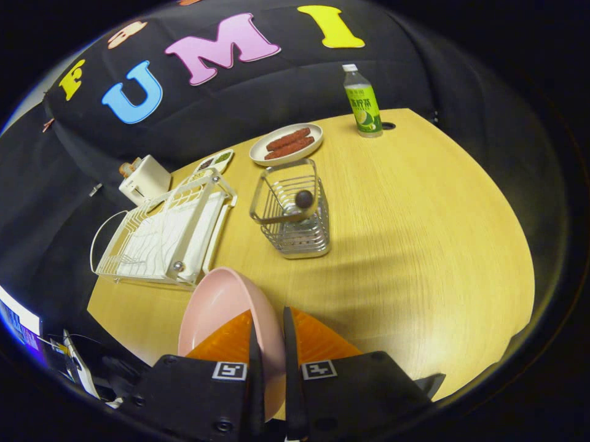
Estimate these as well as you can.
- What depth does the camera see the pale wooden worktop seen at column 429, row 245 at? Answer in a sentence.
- In camera coordinates, the pale wooden worktop seen at column 429, row 245 has a depth of 20.9 cm.
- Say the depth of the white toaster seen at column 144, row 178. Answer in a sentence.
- Seen from the camera, the white toaster seen at column 144, row 178 lies at a depth of 50.5 cm.
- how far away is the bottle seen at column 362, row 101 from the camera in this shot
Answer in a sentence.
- The z-distance from the camera to the bottle seen at column 362, row 101 is 33.2 cm.
